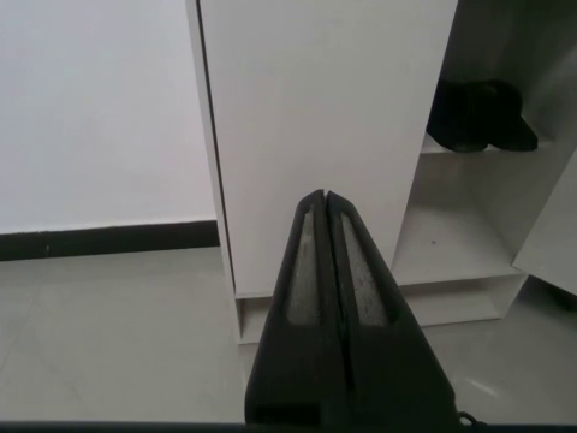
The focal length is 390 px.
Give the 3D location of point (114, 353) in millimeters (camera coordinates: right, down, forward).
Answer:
(-292, 229, 654)

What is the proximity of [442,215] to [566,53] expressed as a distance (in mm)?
310

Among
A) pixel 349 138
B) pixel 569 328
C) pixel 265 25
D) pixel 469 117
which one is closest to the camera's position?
pixel 265 25

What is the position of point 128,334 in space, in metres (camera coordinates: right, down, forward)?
(-0.279, 0.206, 0.679)

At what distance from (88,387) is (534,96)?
812mm

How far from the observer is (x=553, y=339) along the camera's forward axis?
27.06 inches

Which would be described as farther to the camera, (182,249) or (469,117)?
(182,249)

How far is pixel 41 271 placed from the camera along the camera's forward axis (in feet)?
2.55

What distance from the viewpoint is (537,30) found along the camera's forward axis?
21.98 inches

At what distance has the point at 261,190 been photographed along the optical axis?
0.45 m

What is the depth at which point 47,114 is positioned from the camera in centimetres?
62.9

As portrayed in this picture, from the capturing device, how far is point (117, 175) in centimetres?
71.0

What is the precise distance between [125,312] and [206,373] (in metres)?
0.20

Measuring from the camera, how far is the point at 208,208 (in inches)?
30.56

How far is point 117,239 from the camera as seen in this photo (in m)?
0.79

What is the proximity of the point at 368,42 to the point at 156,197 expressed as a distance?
0.52 m

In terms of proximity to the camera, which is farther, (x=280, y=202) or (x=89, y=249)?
(x=89, y=249)

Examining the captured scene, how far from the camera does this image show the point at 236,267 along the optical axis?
51.6 cm

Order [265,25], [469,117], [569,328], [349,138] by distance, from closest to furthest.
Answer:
1. [265,25]
2. [349,138]
3. [469,117]
4. [569,328]

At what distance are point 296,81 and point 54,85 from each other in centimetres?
43.9

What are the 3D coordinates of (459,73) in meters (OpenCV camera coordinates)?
(0.291, -0.242, 0.662)

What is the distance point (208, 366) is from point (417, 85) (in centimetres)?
51.9
